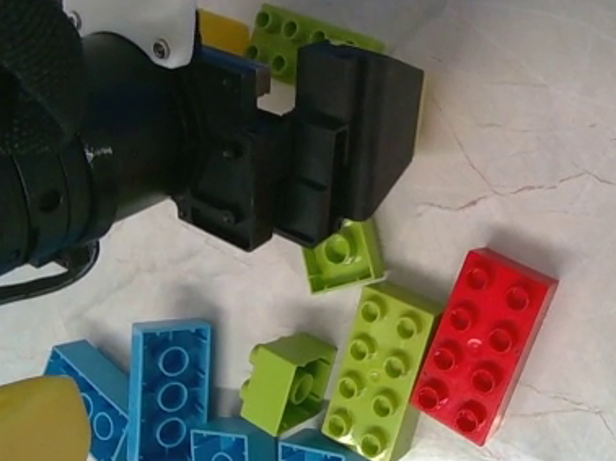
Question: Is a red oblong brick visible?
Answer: Yep.

